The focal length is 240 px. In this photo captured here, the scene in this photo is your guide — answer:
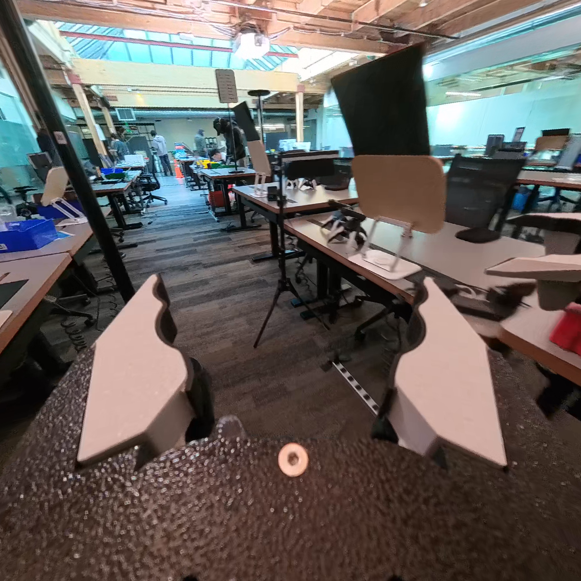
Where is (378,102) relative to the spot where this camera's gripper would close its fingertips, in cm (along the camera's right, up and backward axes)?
(22.8, 47.6, -48.4)

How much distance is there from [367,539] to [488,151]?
5.519 meters

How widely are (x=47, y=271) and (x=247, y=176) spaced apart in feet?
9.897

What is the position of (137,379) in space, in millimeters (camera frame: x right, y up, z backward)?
(-44, -25, -70)

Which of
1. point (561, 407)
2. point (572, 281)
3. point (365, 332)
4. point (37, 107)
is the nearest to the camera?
point (572, 281)

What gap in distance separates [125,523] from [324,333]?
1.693 metres

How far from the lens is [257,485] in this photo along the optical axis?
0.151ft

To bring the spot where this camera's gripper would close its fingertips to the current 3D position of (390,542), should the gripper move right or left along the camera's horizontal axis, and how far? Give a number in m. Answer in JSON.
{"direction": "right", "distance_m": 0.016}

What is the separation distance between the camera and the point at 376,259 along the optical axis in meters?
0.949

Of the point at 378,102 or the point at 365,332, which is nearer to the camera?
the point at 378,102

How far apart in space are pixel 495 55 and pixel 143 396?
8.052 meters

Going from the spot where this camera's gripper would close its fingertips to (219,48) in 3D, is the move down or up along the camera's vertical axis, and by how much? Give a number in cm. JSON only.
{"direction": "up", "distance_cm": 479.2}

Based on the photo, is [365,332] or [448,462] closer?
[448,462]

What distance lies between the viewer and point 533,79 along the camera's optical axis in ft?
16.013

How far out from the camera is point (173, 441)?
0.216 ft

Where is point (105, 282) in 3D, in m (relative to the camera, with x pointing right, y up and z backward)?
(-1.920, 0.086, -2.525)

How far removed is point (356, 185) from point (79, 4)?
5856 mm

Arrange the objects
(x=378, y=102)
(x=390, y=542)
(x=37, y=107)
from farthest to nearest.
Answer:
1. (x=37, y=107)
2. (x=378, y=102)
3. (x=390, y=542)

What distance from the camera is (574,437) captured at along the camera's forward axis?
1052 mm

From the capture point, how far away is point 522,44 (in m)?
4.606

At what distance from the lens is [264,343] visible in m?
1.633

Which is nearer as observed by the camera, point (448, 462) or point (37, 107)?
point (448, 462)

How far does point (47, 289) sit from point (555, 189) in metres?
5.104

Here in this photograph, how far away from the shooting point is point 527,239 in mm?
2682

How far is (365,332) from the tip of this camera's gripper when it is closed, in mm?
1650

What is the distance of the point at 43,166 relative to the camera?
11.005 ft

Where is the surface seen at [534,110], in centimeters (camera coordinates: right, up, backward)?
(498.9, 367.3, -497.7)
